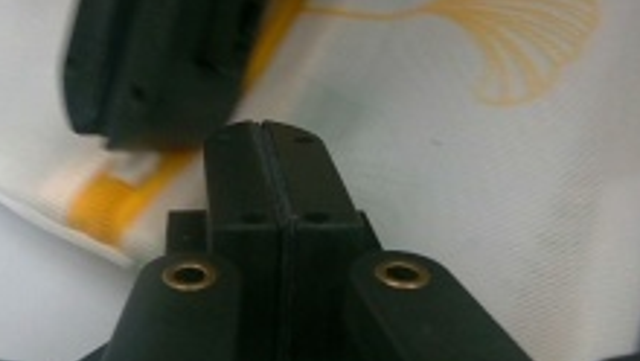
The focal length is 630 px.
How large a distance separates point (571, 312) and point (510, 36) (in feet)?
0.202

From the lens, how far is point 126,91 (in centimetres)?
10.4

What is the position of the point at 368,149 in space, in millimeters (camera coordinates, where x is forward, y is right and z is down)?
(131, 9, -6)

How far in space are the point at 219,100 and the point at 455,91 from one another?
5.6 cm

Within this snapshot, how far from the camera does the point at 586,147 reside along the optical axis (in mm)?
133

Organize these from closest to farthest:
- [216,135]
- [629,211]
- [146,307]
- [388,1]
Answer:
[146,307], [216,135], [629,211], [388,1]

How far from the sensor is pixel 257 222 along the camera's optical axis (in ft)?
0.270

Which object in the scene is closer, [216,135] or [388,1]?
[216,135]

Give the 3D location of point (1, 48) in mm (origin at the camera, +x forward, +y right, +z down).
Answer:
(137, -74, -31)

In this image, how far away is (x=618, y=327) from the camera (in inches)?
4.56

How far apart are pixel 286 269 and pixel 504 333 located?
2.7cm

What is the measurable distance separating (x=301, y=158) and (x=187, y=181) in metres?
0.022

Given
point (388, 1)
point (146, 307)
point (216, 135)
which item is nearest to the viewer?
point (146, 307)

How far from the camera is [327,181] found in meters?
0.093

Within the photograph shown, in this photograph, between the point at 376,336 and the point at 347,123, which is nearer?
the point at 376,336

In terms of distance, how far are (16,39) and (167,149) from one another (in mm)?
62

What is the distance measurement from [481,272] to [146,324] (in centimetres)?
7.2

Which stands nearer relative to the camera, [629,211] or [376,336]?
[376,336]

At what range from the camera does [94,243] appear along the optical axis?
0.370 ft

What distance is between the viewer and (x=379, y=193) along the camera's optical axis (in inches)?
4.95

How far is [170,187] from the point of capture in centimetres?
10.7

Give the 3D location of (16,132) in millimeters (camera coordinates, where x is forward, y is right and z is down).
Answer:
(126, -65, -10)

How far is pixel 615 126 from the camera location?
5.36 inches
